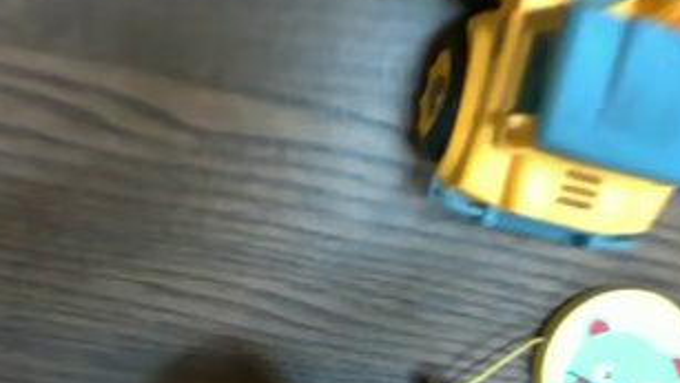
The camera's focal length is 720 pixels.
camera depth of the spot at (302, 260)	19.9 cm.
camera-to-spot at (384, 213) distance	19.9 cm.
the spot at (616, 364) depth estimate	19.7 cm.
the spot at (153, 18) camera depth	19.0 cm.
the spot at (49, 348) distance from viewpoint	19.7 cm.
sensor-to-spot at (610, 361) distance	19.7 cm.
